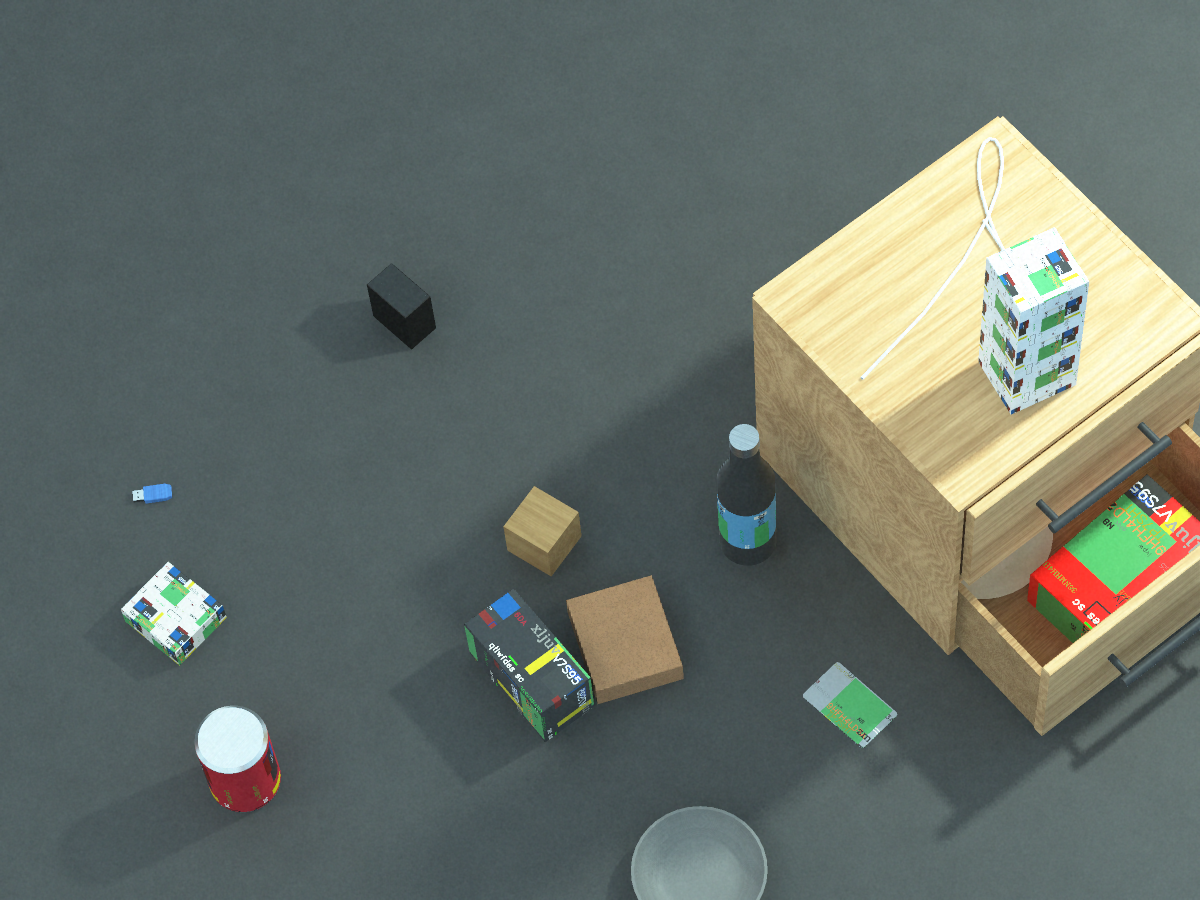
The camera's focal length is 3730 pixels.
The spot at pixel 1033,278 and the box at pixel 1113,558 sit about 0.47 meters from each other.
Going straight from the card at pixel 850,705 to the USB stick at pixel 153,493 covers 0.78 meters.
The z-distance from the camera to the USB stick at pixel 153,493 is 3.98 meters.
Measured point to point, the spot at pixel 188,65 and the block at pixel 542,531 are 0.76 meters apart.
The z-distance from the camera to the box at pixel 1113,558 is 3.81 meters.
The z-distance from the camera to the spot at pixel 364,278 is 4.10 meters.
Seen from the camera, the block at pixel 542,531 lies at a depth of 3.88 meters.
